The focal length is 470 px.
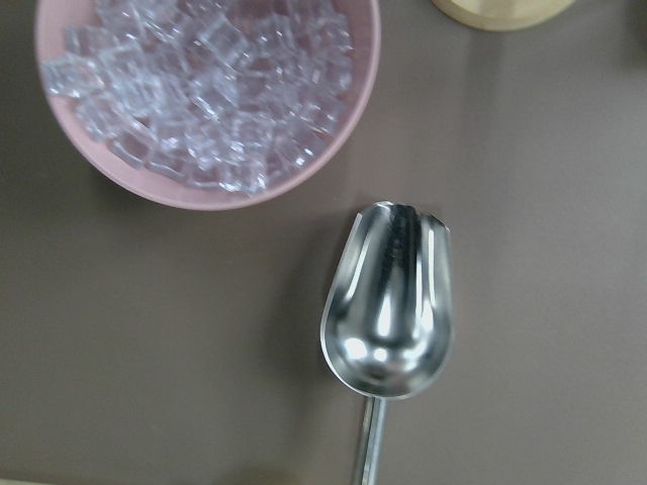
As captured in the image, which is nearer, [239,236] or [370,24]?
[370,24]

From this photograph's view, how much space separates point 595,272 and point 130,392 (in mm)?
408

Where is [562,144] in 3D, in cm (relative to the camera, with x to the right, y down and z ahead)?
(19.3, -7.8, 37.9)

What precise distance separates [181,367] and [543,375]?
310 millimetres

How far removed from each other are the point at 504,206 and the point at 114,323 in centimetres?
34.0

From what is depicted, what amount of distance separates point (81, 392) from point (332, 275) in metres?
0.240

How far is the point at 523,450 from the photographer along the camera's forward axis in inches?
16.09

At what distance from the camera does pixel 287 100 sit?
33.2 cm

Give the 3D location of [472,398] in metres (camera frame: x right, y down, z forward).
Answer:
(0.128, 0.136, 0.403)

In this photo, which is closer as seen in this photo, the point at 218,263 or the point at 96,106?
the point at 96,106

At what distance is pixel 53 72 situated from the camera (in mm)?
290

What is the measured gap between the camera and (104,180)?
383mm

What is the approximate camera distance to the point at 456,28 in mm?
369

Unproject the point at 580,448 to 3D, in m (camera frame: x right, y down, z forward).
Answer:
(0.225, 0.182, 0.409)

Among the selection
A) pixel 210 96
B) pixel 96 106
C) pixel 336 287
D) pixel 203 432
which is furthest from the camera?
pixel 203 432

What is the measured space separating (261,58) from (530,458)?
400 millimetres

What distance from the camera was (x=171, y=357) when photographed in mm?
399

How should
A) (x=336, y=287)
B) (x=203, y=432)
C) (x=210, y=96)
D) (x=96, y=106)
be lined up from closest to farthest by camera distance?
(x=96, y=106) → (x=210, y=96) → (x=336, y=287) → (x=203, y=432)

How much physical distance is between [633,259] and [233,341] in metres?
0.343

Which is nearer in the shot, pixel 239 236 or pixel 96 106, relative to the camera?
pixel 96 106

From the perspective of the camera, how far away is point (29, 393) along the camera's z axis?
402 mm

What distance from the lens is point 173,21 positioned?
1.060 feet

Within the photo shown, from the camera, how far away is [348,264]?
1.248ft
